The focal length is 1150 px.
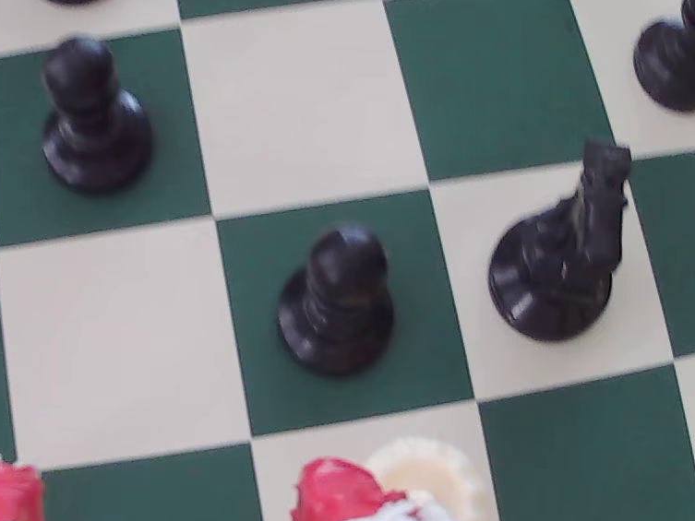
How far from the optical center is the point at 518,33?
209 millimetres

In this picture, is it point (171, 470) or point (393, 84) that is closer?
point (171, 470)

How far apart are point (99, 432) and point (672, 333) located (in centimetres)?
10.0

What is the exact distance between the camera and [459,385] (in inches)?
7.32

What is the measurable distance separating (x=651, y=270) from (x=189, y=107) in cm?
8.7

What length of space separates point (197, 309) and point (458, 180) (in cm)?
5.0

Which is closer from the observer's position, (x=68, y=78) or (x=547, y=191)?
(x=68, y=78)

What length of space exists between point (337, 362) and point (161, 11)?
0.240 feet

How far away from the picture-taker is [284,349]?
0.607 feet

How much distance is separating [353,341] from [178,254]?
0.109 ft

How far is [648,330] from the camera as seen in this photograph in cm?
19.2

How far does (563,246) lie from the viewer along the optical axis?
0.173 metres

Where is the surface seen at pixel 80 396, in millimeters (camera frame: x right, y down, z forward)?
(-43, 22, 180)

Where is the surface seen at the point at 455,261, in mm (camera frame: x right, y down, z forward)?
(18, 0, 193)

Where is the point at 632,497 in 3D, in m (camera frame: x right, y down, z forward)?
(0.049, 0.040, 0.182)

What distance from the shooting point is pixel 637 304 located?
0.194 metres

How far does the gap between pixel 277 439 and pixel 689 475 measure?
0.235 feet

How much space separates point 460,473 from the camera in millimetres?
172

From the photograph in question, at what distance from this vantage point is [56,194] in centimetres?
19.0

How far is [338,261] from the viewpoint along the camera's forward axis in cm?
16.2

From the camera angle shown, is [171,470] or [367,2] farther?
[367,2]
